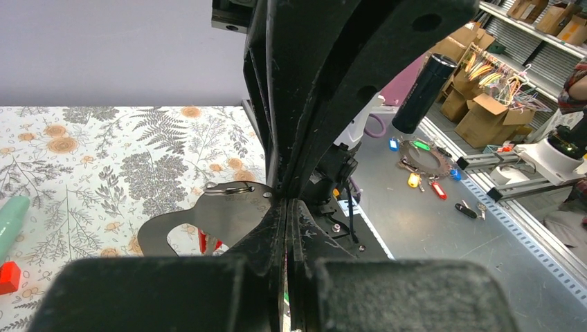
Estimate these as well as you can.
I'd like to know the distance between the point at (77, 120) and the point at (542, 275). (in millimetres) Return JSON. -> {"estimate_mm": 930}
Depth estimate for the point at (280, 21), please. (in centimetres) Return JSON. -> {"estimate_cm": 7.8}
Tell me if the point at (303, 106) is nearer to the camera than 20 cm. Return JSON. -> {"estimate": true}
